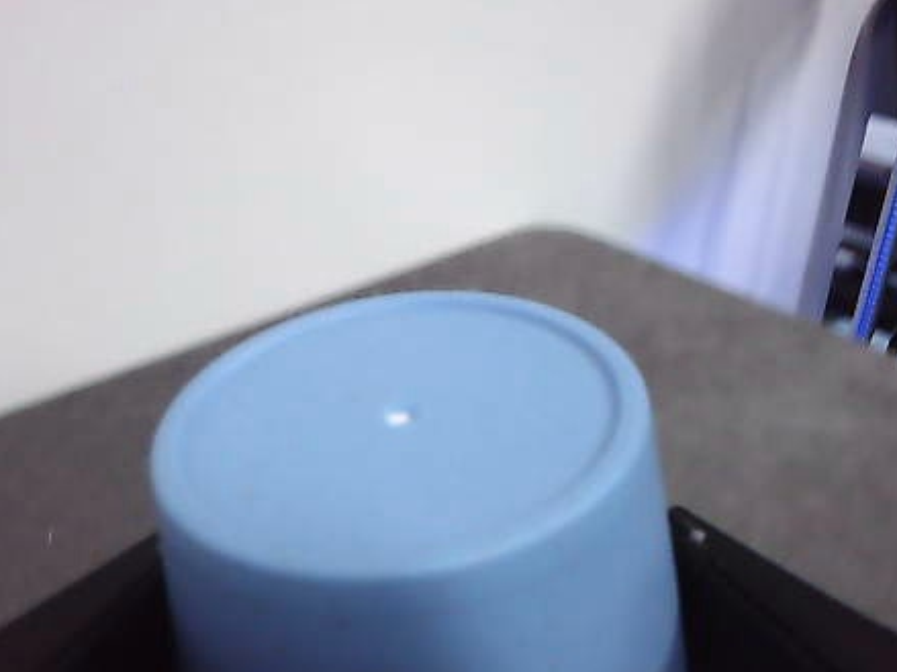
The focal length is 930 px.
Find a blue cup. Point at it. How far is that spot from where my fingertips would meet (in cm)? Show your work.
Where the fingertips would meet: at (431, 542), depth ~ 13.3 cm
Blue cup: at (419, 566), depth ~ 8.4 cm
Ahead = object depth - fingertip depth = 8.4 - 13.3 = -4.9 cm
Right of the fingertips ~ -0.1 cm
Down from the fingertips ~ -0.8 cm
Total distance = sqrt(ahead**2 + right**2 + down**2) = sqrt((-4.9)**2 + (-0.1)**2 + (-0.8)**2) = 5.0 cm
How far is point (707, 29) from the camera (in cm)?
95.6
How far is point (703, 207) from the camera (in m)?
1.09
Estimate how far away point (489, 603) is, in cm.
8.6
